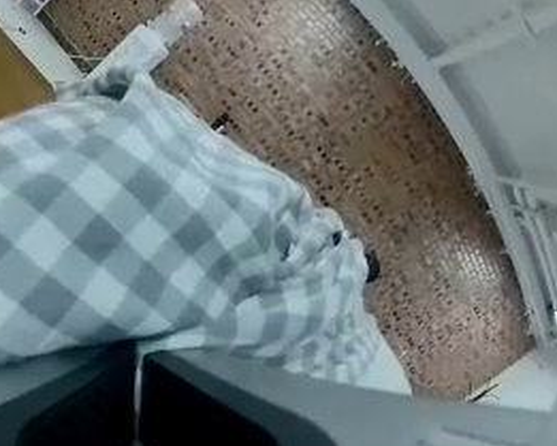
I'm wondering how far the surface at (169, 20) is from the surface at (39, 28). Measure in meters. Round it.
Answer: 1.43 meters or so.
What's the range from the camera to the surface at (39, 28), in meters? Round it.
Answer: Somewhere near 2.28 meters.
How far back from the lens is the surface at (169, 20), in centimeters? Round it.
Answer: Estimated at 243 centimeters.
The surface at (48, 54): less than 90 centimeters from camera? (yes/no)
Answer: No.
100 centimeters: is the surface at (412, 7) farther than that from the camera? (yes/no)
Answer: Yes.
